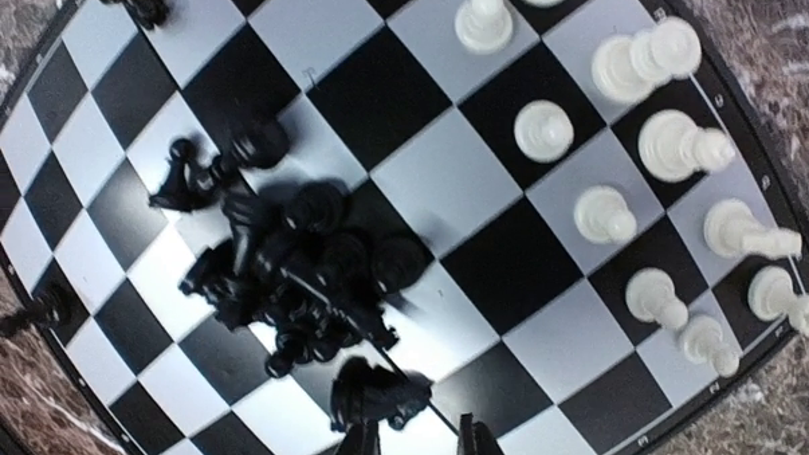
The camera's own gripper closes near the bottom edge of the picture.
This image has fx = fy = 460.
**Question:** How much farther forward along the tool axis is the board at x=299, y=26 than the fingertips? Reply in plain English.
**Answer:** 7.7 cm.

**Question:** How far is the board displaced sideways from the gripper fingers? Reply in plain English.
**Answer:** Approximately 3.6 cm left.

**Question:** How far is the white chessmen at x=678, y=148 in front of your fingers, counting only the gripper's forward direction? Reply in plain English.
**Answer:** Something like 4.6 cm.

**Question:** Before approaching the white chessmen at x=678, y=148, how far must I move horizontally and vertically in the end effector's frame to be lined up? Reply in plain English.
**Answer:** It's 7.1 cm right and 5.4 cm up.

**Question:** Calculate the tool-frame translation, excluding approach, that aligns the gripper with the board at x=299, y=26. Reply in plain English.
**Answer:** Shift 3.6 cm left and 8.2 cm up.

